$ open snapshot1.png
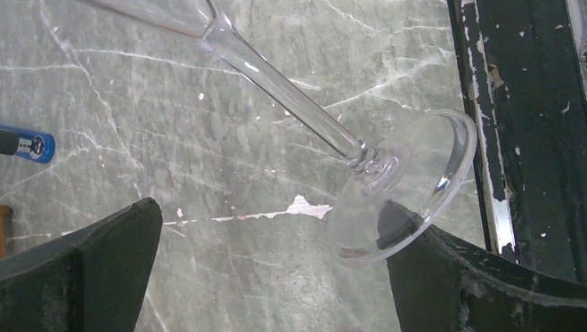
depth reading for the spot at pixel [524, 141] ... 24.6 cm
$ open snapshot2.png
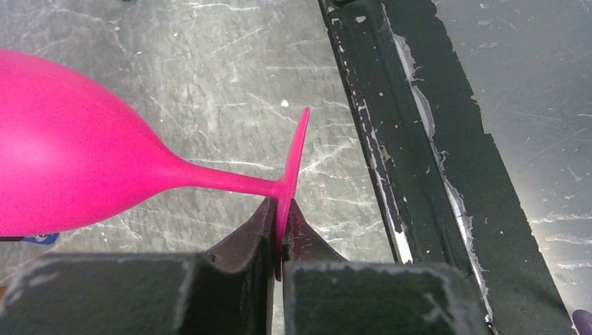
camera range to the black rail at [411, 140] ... 31.2 cm
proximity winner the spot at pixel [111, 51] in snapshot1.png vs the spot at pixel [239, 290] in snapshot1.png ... The spot at pixel [239, 290] in snapshot1.png
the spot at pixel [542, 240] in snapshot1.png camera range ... 23.7 cm
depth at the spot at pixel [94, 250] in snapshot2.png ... 40.8 cm
